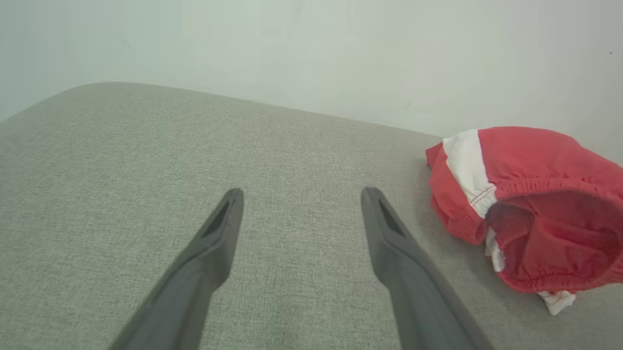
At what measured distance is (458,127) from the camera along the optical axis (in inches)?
26.69

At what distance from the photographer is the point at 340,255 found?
223 millimetres

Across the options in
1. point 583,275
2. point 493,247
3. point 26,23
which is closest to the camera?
point 583,275

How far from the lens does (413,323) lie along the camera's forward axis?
64mm

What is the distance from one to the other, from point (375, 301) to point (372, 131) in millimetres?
291

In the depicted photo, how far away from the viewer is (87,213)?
0.685ft

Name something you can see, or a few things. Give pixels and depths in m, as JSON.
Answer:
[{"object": "gathered waistband", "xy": [578, 186], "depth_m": 0.184}]

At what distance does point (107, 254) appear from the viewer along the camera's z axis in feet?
0.61

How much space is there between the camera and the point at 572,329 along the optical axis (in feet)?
0.71

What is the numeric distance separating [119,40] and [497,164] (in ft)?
2.15

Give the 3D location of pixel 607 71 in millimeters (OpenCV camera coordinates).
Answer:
(636, -224, 629)

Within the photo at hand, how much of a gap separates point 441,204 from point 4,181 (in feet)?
1.18

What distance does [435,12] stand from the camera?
0.56 meters

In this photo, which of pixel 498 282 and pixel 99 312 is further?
pixel 498 282

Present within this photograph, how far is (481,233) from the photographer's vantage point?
0.23 m

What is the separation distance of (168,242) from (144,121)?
0.19 m

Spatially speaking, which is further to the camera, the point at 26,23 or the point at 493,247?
the point at 26,23

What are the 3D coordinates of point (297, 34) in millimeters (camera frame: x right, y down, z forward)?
(-26, -268, 568)
